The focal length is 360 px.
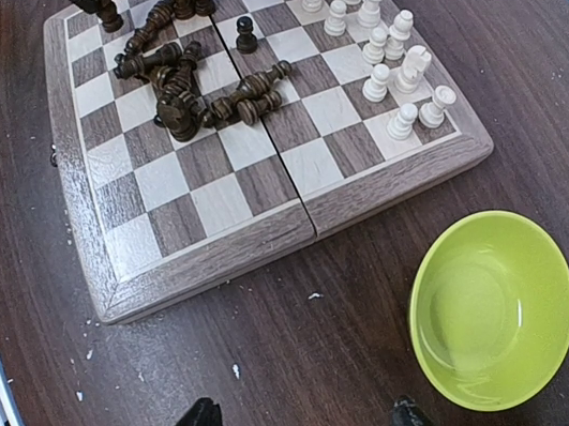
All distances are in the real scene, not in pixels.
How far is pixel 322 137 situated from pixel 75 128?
17.5 cm

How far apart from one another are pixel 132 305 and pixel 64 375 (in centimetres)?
9.0

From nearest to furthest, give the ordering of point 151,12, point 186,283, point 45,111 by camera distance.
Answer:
1. point 186,283
2. point 151,12
3. point 45,111

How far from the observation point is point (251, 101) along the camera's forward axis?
21.4cm

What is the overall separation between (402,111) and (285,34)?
4.27 inches

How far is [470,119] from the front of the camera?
22.8cm

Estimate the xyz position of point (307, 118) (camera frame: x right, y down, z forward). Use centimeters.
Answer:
(1.4, -6.0, 22.7)

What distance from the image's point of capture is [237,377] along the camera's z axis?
0.21 metres

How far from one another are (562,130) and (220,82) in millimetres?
293

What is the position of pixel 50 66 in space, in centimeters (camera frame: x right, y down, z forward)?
(-19.7, -12.3, 24.6)

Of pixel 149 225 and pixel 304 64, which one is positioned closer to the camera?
pixel 149 225

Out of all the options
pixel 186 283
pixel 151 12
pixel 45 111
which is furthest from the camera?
pixel 45 111

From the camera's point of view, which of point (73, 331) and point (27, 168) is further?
point (27, 168)

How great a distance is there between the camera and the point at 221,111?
0.21 metres

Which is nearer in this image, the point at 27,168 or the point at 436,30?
the point at 27,168

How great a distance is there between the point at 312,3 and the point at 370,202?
0.16 metres

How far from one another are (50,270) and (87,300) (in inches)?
1.56

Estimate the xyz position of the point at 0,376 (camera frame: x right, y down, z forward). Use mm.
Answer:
(-224, 125, 205)

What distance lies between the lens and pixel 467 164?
0.22 meters

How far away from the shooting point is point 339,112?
22.8 centimetres

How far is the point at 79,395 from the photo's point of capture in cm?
20.5

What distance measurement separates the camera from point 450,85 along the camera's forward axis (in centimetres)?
23.6

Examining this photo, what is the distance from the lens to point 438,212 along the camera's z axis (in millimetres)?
236
